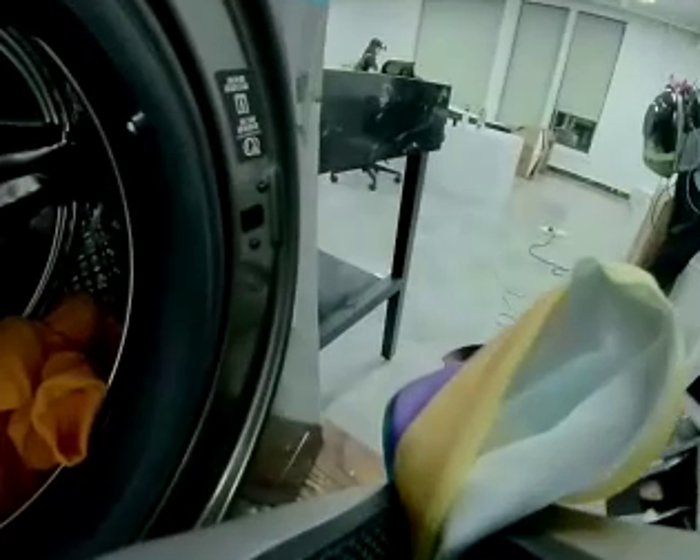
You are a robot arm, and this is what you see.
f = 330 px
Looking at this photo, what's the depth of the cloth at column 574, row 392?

~2.8 inches

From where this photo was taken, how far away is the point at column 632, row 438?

~2.3 inches

